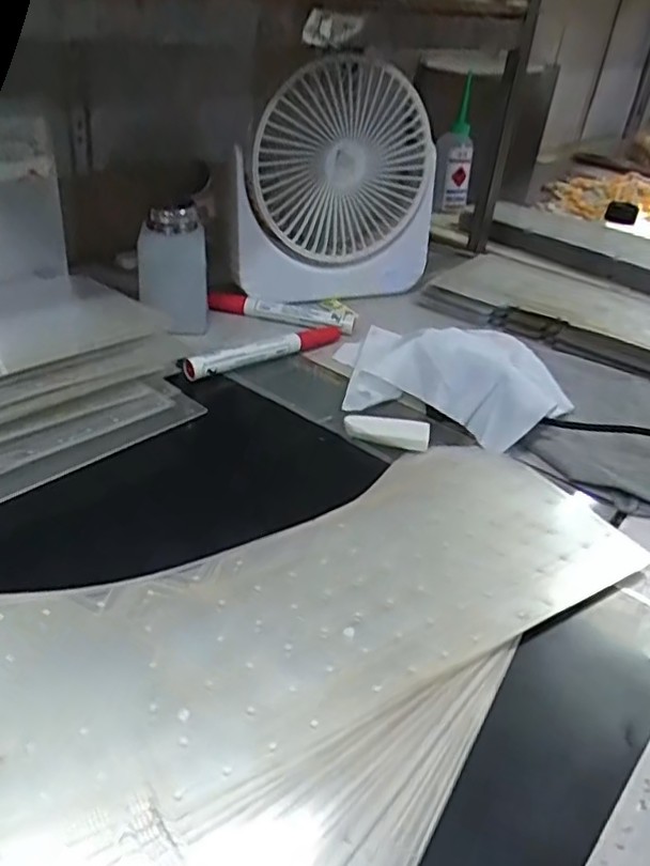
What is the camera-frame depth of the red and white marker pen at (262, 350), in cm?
52.4
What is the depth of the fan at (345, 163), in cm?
58.5
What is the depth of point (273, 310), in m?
0.571
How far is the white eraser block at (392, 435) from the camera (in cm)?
43.9
